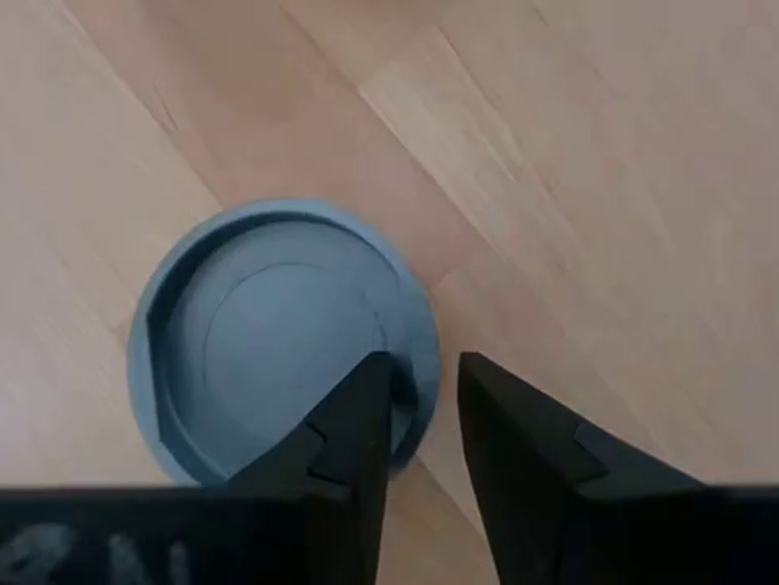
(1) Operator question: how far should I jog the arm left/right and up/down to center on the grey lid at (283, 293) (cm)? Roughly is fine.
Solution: 3cm left / 1cm up
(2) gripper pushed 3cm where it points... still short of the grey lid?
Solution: no
